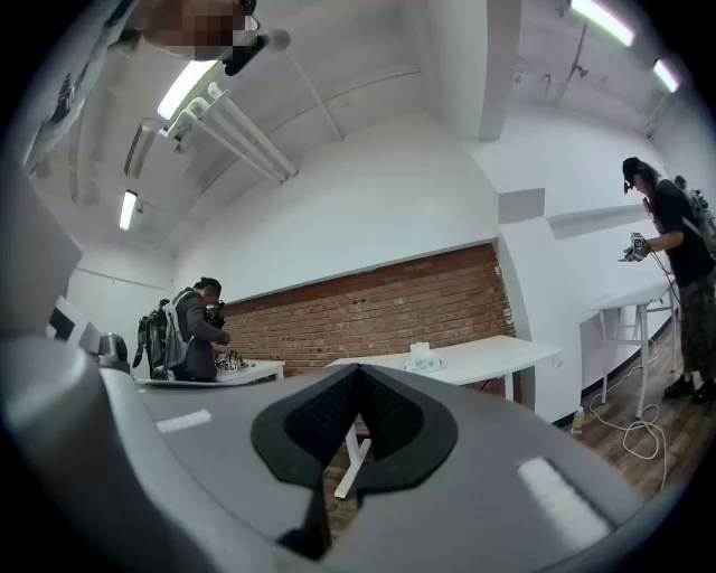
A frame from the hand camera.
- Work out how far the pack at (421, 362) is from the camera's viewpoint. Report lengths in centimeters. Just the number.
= 64.0
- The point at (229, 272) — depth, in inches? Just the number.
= 70.3
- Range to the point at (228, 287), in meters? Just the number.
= 1.750
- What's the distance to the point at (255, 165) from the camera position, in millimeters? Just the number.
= 1420
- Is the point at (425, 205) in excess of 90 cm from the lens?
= yes
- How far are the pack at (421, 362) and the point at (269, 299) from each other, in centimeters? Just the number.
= 156.4
